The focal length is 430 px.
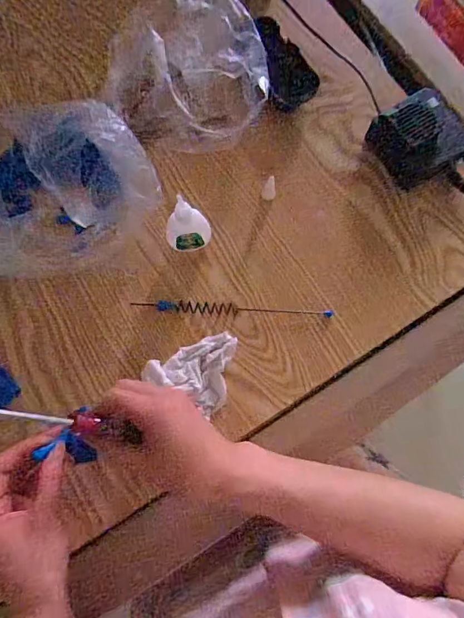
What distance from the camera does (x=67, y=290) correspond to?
0.430 metres

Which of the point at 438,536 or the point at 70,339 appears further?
the point at 70,339

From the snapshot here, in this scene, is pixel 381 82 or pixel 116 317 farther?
pixel 381 82

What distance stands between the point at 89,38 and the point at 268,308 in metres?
0.388

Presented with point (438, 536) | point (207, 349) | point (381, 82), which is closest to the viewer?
point (438, 536)

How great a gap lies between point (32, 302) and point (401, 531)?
0.383m

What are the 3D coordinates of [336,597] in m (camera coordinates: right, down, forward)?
(0.073, 0.202, 0.302)

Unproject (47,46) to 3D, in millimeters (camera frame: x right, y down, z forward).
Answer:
(-216, -306, 504)

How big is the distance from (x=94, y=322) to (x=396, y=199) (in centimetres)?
33.1

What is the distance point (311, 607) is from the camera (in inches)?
12.16

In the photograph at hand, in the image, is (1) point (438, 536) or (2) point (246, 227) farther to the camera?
(2) point (246, 227)

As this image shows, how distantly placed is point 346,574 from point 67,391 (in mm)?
284

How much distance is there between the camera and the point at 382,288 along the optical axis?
1.404 ft

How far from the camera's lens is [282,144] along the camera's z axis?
18.25 inches

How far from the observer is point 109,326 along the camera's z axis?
16.70 inches

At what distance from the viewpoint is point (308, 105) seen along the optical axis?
1.535 feet

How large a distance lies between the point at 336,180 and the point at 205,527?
0.375 m

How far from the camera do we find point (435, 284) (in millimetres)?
427

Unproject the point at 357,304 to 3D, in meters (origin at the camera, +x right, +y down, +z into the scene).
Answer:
(0.124, -0.004, 0.425)

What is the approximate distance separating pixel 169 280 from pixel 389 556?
301mm

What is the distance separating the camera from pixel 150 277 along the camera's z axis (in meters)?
0.431

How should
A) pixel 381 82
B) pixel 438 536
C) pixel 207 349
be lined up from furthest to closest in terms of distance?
pixel 381 82, pixel 207 349, pixel 438 536

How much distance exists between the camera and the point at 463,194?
44.1cm
